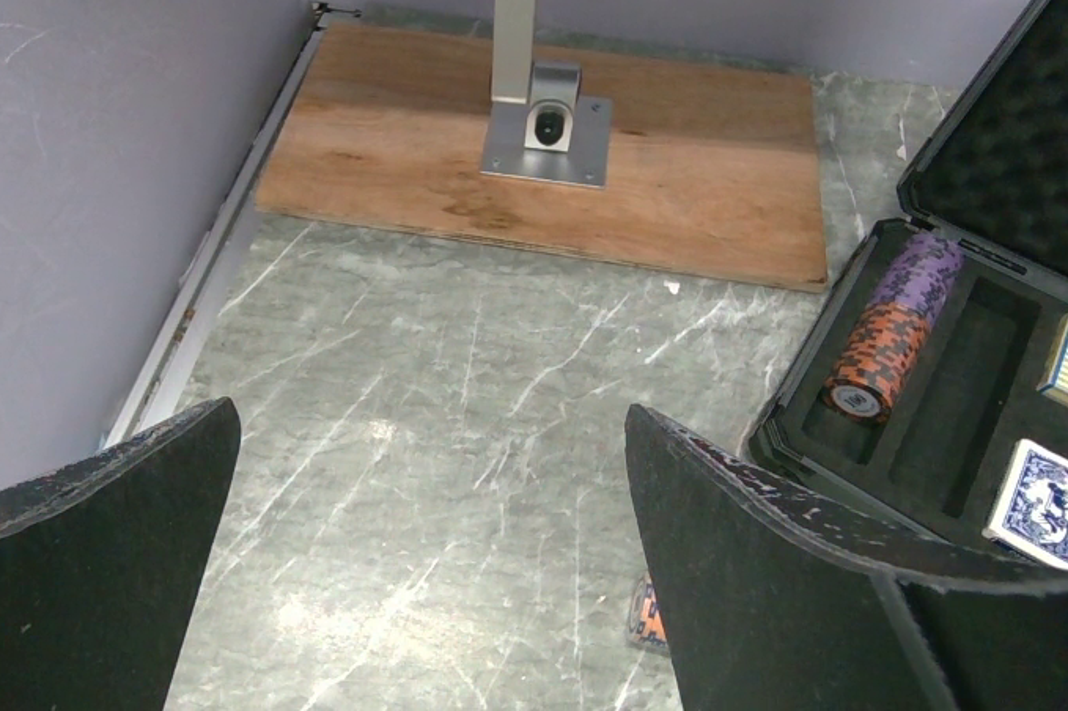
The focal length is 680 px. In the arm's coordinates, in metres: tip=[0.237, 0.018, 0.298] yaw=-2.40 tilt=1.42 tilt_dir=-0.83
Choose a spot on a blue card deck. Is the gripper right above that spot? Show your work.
Blue card deck: pixel (1057, 515)
Going straight down, the gripper lands at: (439, 617)
Error right in the image: about 0.332 m
Error up in the image: about 0.043 m
Image right, in the arm's axes = (cos(yaw), sin(yaw)) = (cos(-2.40), sin(-2.40)) = (-0.737, -0.675)
Image up, in the arm's axes = (-sin(yaw), cos(yaw)) = (0.675, -0.737)
Move = error right * image right + error up * image up = 0.332 * (-0.737, -0.675) + 0.043 * (0.675, -0.737) = (-0.216, -0.256) m
Target = tip + move = (0.237, 0.018) + (-0.216, -0.256) = (0.021, -0.238) m
Length of the move = sqrt((-0.216)^2 + (-0.256)^2) = 0.335 m
Lined up (within 0.02 m)? 0.335 >= 0.02, so no
